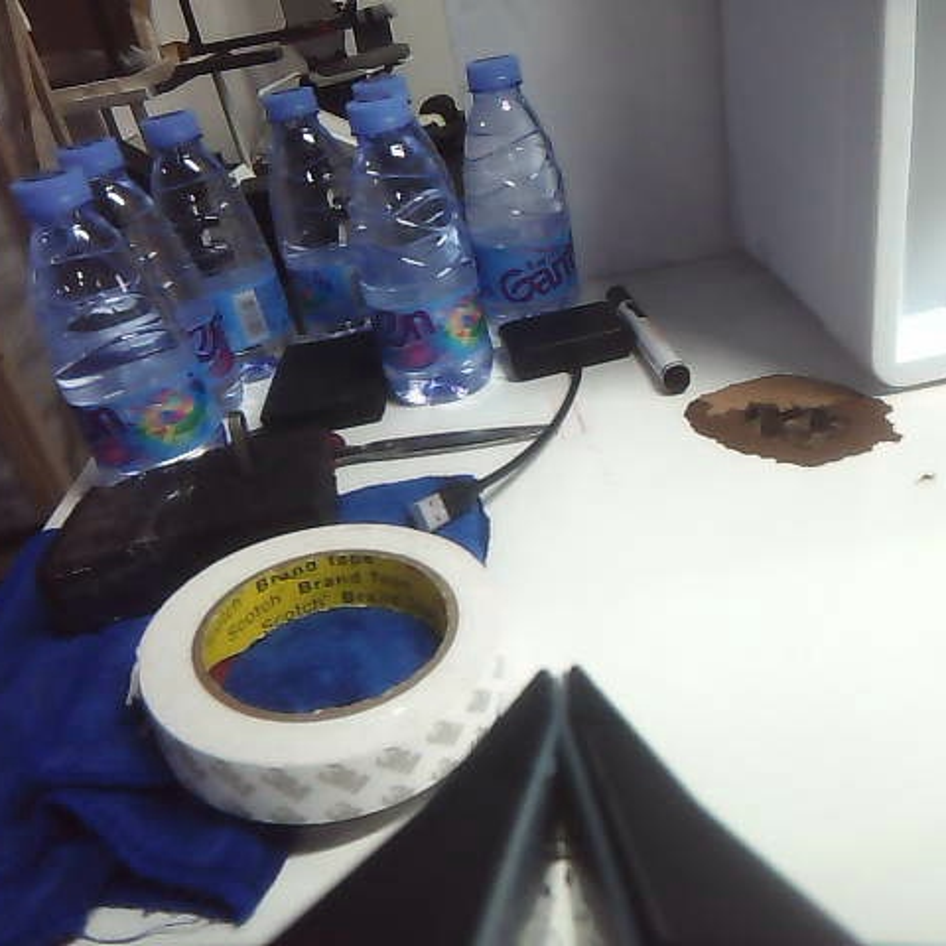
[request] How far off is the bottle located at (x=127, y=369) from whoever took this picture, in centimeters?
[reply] About 44.1 cm.
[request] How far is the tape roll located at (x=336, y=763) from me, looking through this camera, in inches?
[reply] Somewhere near 10.0 in.
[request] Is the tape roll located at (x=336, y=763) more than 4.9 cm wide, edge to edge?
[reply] yes
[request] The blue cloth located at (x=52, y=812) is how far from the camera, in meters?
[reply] Maybe 0.282 m.
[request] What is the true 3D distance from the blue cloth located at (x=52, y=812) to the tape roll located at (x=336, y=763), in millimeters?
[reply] Somewhere around 103 mm.
